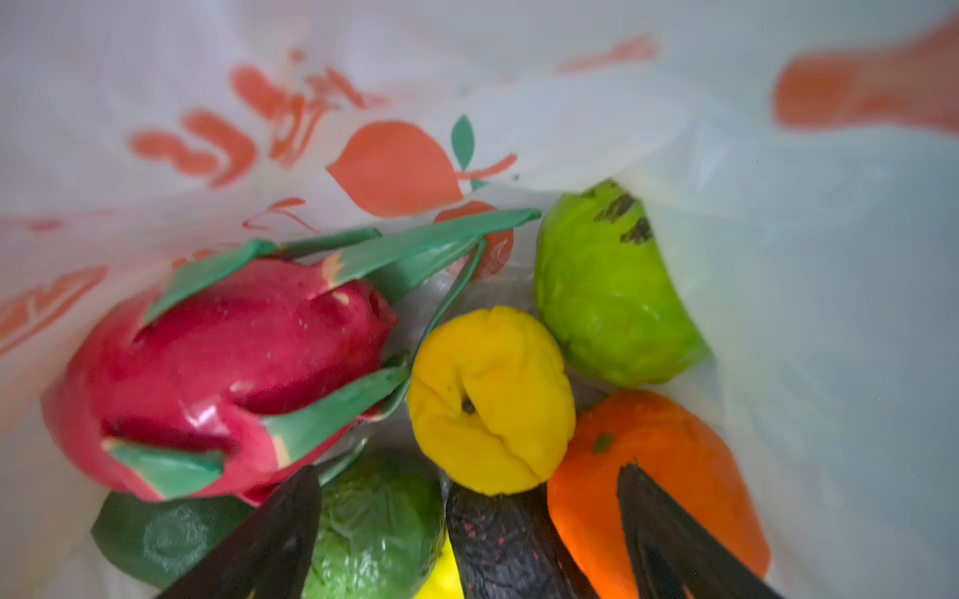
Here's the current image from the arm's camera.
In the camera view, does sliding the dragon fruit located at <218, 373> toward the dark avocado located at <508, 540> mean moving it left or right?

right

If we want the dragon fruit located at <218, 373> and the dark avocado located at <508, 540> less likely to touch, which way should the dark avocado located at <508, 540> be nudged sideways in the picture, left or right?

right

